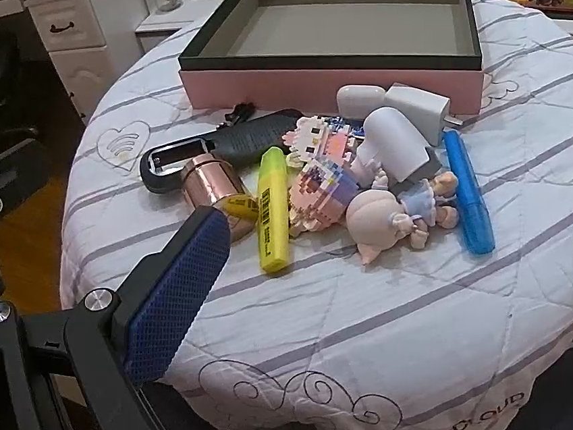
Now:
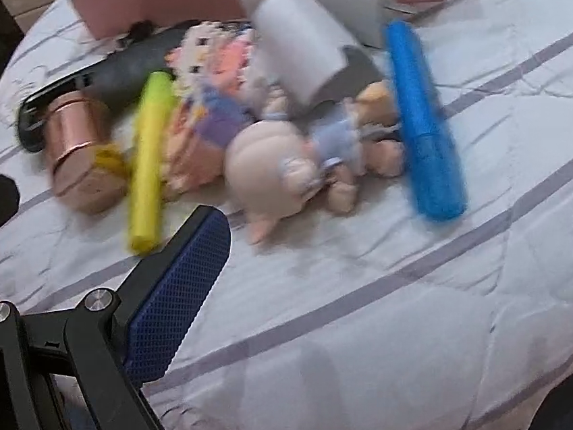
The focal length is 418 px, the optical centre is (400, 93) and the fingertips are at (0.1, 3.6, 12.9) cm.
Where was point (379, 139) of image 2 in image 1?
[442, 205]
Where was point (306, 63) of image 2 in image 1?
[402, 156]
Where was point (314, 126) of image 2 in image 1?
[402, 195]
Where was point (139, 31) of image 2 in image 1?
[244, 110]
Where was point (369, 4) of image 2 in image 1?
[435, 118]
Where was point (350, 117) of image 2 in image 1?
[429, 190]
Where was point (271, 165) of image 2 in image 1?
[383, 217]
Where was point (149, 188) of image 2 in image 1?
[282, 228]
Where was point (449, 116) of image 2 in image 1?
[483, 193]
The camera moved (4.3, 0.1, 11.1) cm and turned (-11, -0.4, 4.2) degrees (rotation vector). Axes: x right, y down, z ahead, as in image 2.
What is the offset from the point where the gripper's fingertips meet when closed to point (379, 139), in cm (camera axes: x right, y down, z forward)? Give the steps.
In image 1: (442, 205)
Lens distortion: small
Corrected for the turn = (442, 205) rotated by (11, 0.4, -4.2) degrees = (449, 119)
Shift in x = 449 − 379 = 70 px
Pixels from centre = 449 − 400 = 49 px
Depth = (focal length × move right − pixels from centre × move ahead) / shift = (418 × 4.3 − 49 × 11.1) / 70 = (1797.4 − 543.9) / 70 = 1253.5 / 70 = 17.9 cm
Right of the camera = (x − centre x) × depth / focal length = (379 − 400) × 17.9 / 418 = -0.9 cm
Down from the camera = (y − centre y) × depth / focal length = (139 − 93) × 17.9 / 418 = 2.0 cm
From the fingertips = (right, down, depth) − fingertips = (-0.9, 2.0, 17.9) − (0.1, 3.6, 12.9) = (-1.0, -1.6, 5.0) cm
Between the fingers? no
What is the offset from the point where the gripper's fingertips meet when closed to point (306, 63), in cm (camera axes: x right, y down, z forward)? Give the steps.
In image 1: (402, 156)
Lens distortion: small
Corrected for the turn = (402, 156) rotated by (11, 0.4, -4.2) degrees = (407, 75)
Shift in x = 407 − 306 = 101 px
Pixels from centre = 407 − 400 = 7 px
Depth = (focal length × move right − pixels from centre × move ahead) / shift = (418 × 4.3 − 7 × 11.1) / 101 = (1797.4 − 77.7) / 101 = 1719.7 / 101 = 17.0 cm
Right of the camera = (x − centre x) × depth / focal length = (306 − 400) × 17.0 / 418 = -3.8 cm
Down from the camera = (y − centre y) × depth / focal length = (63 − 93) × 17.0 / 418 = -1.2 cm
From the fingertips = (right, down, depth) − fingertips = (-3.8, -1.2, 17.0) − (0.1, 3.6, 12.9) = (-3.9, -4.8, 4.1) cm
Between the fingers? no
